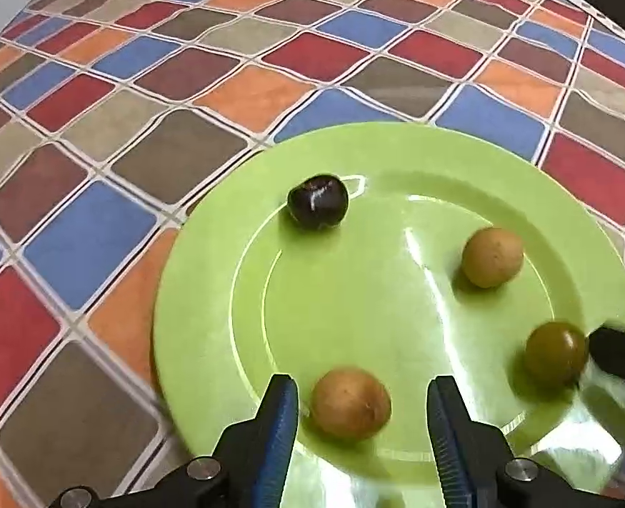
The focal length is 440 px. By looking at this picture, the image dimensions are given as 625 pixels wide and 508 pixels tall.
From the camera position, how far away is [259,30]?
366 millimetres

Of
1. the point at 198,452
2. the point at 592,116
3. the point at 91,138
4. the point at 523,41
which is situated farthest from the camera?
the point at 523,41

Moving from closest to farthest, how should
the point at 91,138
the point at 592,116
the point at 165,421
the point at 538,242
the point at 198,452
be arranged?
1. the point at 198,452
2. the point at 165,421
3. the point at 538,242
4. the point at 91,138
5. the point at 592,116

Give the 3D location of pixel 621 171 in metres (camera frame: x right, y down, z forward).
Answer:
(0.219, -0.063, 0.255)

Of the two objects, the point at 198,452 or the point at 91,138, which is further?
the point at 91,138

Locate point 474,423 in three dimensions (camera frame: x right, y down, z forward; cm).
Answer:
(3.6, 3.8, 8.8)

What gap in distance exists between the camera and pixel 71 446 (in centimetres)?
15.5

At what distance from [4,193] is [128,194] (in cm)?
10.8

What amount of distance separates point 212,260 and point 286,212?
0.04 meters

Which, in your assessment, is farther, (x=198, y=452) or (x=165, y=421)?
(x=165, y=421)

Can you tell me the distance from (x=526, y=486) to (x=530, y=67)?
0.38m

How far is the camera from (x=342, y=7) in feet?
1.31

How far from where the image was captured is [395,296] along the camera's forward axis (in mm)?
191

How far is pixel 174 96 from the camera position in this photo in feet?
0.98

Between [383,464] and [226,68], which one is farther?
[226,68]

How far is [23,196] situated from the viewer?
0.807 feet

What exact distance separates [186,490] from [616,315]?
191 mm

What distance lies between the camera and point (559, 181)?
245 mm

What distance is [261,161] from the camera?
0.22m

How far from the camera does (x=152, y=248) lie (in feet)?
0.71

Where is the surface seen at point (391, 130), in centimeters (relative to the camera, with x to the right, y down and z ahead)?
(4.4, -7.0, 23.9)

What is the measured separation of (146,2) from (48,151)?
28.3 centimetres

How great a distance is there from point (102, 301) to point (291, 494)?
12.9 centimetres
